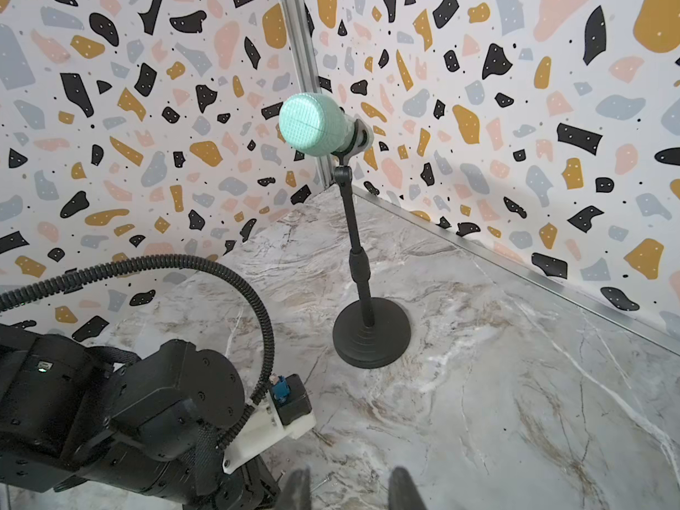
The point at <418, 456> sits 41 centimeters from the camera.
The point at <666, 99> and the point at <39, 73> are 79 centimeters apart.
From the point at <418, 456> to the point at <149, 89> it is 66 centimeters.
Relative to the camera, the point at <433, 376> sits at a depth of 48 centimeters.
